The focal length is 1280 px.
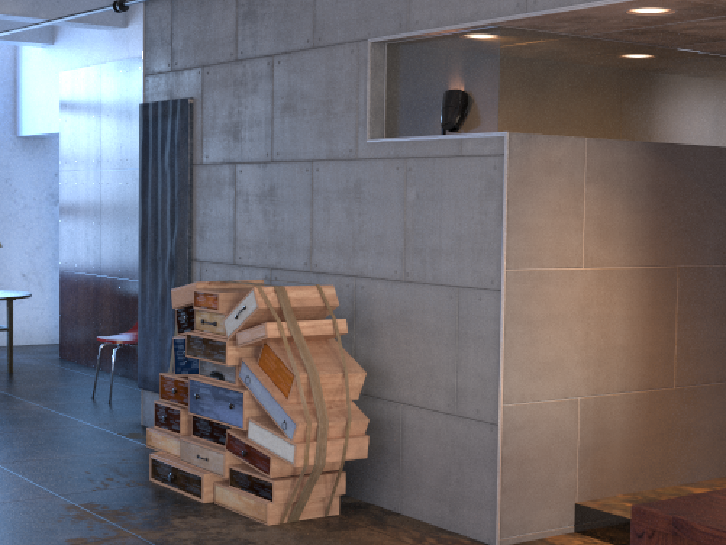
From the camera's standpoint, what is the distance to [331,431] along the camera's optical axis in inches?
275

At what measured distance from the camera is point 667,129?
744 cm

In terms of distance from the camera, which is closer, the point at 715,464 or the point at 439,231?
the point at 439,231

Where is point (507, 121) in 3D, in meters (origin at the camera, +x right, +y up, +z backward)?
(0.77, 0.80, -6.76)

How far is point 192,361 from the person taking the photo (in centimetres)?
797

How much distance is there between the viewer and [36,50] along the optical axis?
49.1 feet

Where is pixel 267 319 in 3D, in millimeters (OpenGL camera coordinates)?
(-531, -264, -7238)

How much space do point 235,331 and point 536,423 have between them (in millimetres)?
1791

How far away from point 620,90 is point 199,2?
137 inches

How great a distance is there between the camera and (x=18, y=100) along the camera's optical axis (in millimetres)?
15522

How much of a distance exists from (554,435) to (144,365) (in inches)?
168

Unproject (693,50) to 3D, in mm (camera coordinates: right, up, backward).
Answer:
(1958, 1320, -7509)

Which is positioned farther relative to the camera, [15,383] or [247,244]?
[15,383]

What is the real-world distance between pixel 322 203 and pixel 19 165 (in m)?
8.60

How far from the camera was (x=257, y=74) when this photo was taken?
8.62 meters

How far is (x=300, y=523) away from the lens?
7.09m

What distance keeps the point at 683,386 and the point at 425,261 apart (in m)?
1.70

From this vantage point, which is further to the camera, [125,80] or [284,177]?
[125,80]

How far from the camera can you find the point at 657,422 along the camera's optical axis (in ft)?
23.7

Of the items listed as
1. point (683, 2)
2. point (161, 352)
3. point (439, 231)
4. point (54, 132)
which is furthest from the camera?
point (54, 132)

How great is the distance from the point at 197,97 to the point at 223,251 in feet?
3.83

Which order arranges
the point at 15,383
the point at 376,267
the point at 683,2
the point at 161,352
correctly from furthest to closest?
the point at 15,383, the point at 161,352, the point at 376,267, the point at 683,2

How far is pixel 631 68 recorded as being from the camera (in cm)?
725
